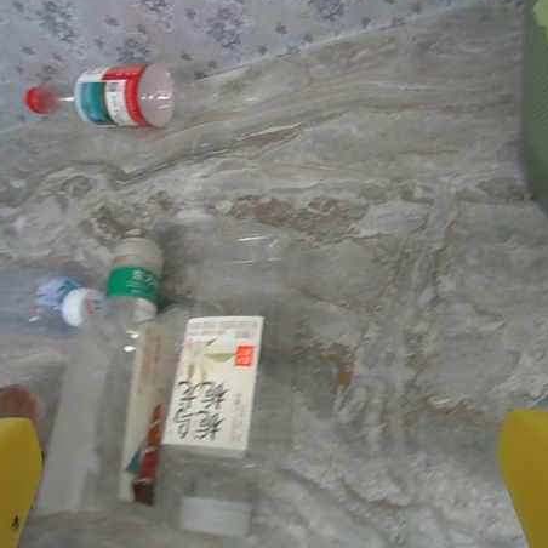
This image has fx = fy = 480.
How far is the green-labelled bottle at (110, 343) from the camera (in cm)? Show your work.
Real size ~ 19.8 cm
Edges: (74, 510), (134, 238)
Size in the image = sqrt((134 - 74)**2 + (510 - 238)**2) = 279 px
Depth = focal length * real size / size in the image = 480 * 19.8 / 279 = 34.1 cm
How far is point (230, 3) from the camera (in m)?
0.49
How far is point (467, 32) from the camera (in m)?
0.44
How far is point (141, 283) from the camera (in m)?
0.36
